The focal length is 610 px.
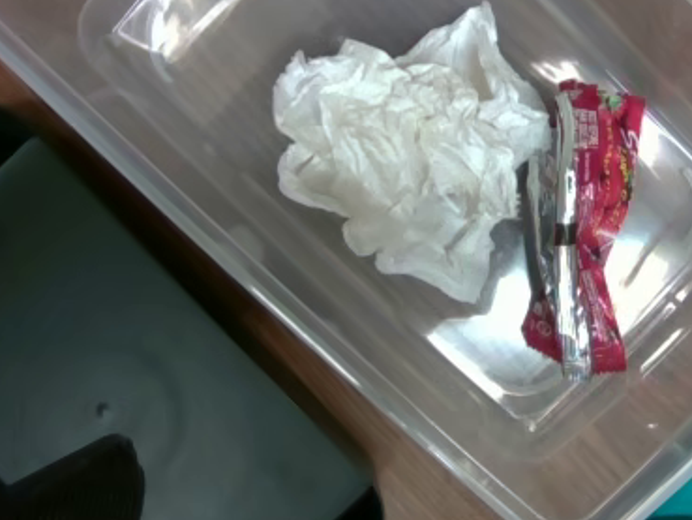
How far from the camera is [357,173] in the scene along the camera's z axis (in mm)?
262

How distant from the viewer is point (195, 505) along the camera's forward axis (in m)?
0.338

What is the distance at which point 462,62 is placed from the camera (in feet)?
0.873

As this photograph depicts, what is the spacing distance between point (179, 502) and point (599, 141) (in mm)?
282

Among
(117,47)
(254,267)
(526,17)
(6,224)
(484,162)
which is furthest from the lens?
(6,224)

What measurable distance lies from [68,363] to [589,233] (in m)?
0.273

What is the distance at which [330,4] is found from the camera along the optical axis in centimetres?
30.5

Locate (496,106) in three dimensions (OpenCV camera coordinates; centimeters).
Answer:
(6.5, -6.7, 25.8)

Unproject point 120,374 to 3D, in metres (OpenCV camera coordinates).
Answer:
(-0.115, 0.060, 0.338)

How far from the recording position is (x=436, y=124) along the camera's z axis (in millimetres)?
259

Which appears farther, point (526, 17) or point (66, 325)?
point (66, 325)

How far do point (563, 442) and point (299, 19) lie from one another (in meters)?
0.255

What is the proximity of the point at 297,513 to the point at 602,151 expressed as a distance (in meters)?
0.242

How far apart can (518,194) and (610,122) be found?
2.08 inches

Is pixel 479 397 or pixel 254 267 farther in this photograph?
pixel 479 397

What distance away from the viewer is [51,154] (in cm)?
32.5

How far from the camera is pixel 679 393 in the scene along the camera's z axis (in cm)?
29.7

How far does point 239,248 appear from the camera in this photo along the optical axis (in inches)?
8.79

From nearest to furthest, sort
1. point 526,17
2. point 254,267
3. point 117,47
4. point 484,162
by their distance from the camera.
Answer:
1. point 254,267
2. point 484,162
3. point 526,17
4. point 117,47

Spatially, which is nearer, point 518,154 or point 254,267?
point 254,267

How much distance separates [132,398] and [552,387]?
0.721ft

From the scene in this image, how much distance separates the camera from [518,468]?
0.309 metres

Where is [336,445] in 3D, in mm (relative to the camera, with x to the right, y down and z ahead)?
(-4, 97, 325)
